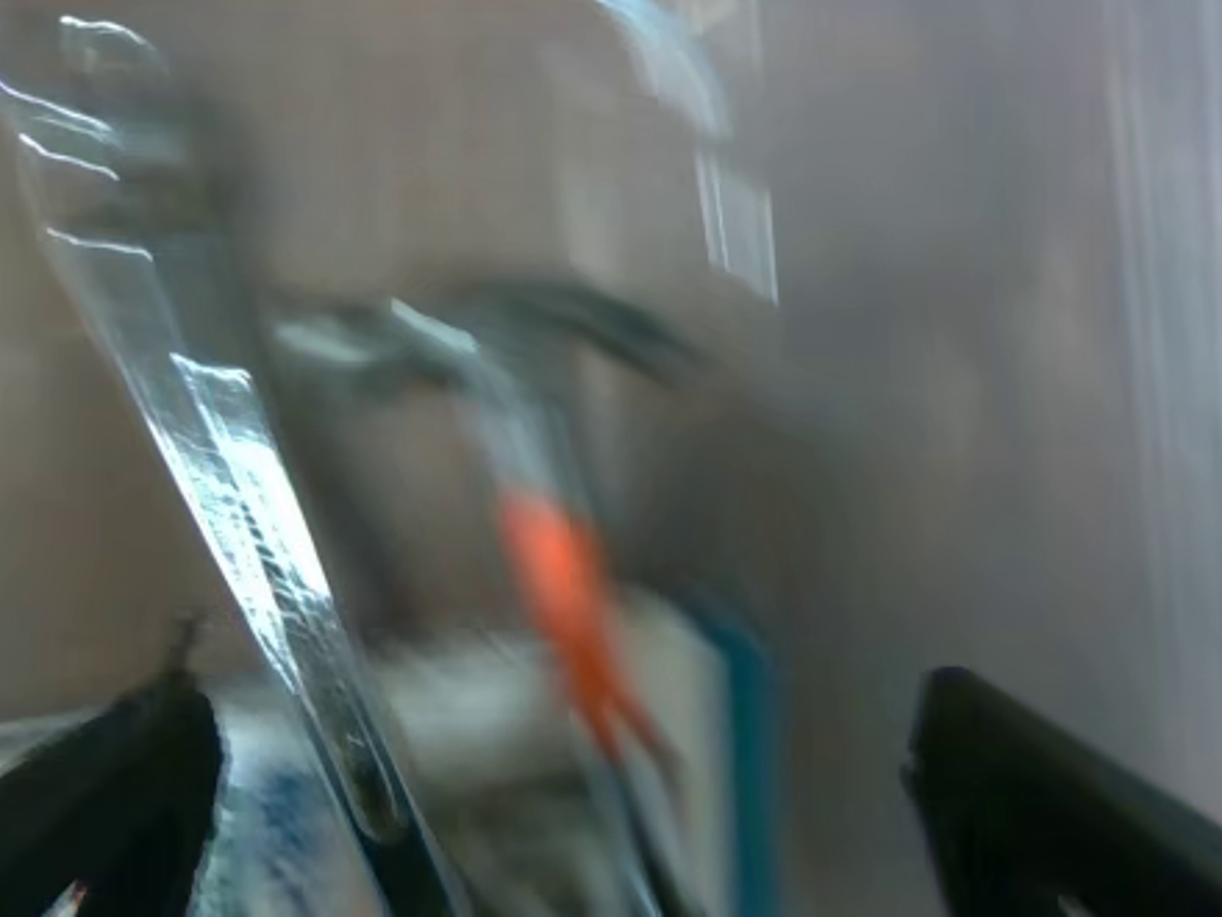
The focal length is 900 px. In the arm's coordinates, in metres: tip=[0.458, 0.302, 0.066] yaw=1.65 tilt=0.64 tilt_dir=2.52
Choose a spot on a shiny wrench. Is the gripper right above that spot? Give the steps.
Shiny wrench: pixel (209, 445)
Spot straight below the gripper: (387, 627)
Offset right in the picture ≈ -0.030 m
Offset up in the picture ≈ 0.031 m
Picture right, in the arm's axes = (cos(yaw), sin(yaw)) = (cos(1.65), sin(1.65)) = (-0.079, 0.997)
Picture up, in the arm's axes = (-sin(yaw), cos(yaw)) = (-0.997, -0.079)
Move = offset right × picture right + offset up × picture up = -0.030 × (-0.079, 0.997) + 0.031 × (-0.997, -0.079) = (-0.029, -0.032) m
Goal = tip + move = (0.458, 0.302) + (-0.029, -0.032) = (0.429, 0.270) m
Length of the move = √((-0.029)² + (-0.032)²) = 0.043 m
Lined up (within 0.02 m)? 0.043 ≥ 0.02, so no
